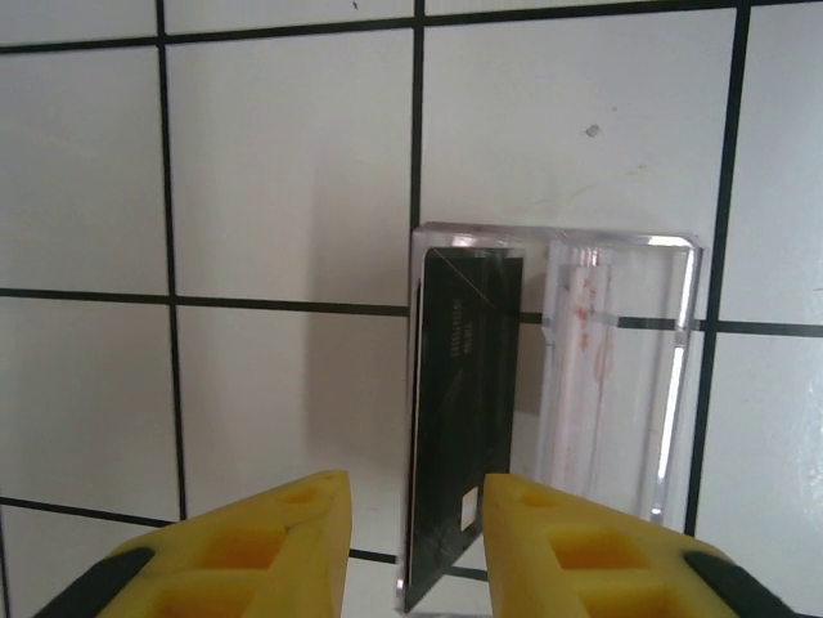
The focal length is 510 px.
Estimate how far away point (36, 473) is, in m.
0.23
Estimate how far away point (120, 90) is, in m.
0.20
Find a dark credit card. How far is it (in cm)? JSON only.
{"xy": [463, 386], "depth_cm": 13.5}
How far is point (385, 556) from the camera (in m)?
0.20
